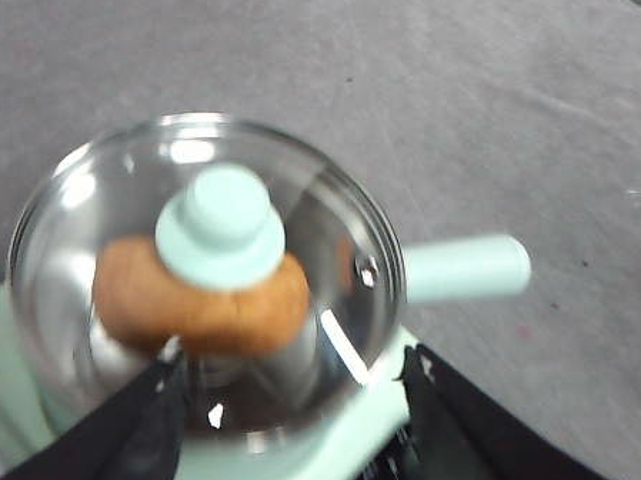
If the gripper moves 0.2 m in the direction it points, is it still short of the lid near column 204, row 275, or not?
no
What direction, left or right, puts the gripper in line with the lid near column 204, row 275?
left
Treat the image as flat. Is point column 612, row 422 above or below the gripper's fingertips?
below
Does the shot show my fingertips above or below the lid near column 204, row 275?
below
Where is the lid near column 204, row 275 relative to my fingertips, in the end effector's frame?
0.035 m left, then 0.034 m down, then 0.110 m forward
